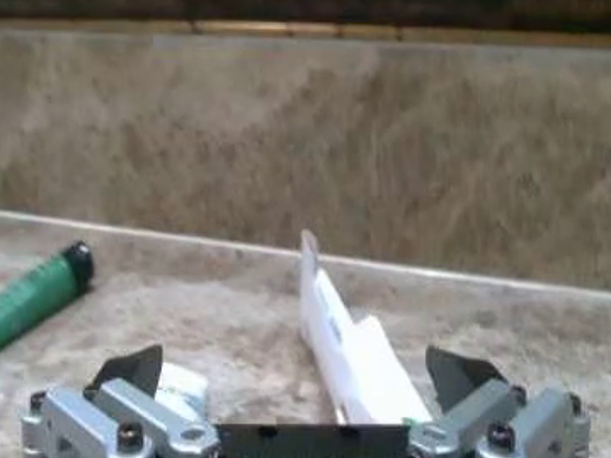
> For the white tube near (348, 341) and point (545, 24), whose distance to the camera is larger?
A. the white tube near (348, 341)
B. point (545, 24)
B. point (545, 24)
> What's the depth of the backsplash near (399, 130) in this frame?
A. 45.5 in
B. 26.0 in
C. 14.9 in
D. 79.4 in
C. 14.9 in
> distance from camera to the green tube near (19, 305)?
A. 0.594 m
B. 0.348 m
B. 0.348 m
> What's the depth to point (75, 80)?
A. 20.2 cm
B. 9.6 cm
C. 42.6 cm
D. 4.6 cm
C. 42.6 cm
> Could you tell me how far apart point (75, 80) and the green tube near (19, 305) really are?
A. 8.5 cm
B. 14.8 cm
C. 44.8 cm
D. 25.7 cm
B. 14.8 cm
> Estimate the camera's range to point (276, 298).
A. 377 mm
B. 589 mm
A. 377 mm
